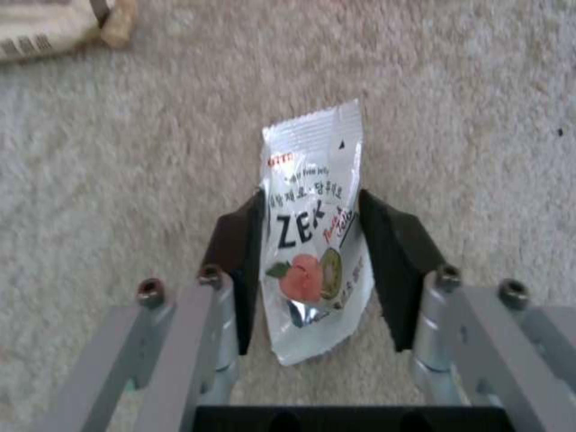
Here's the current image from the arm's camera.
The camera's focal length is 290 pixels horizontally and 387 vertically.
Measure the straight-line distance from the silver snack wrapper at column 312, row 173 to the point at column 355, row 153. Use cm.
Around 2.0 centimetres, point to point.
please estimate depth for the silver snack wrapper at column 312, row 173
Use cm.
The depth is 12.4 centimetres.
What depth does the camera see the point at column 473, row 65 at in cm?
About 14.3 centimetres from the camera.
